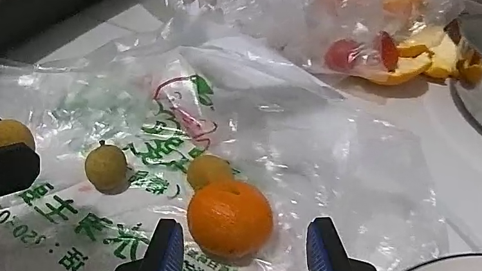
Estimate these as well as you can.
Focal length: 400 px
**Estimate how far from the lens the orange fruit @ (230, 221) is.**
0.171m

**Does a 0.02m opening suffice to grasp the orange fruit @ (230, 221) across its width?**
Nope

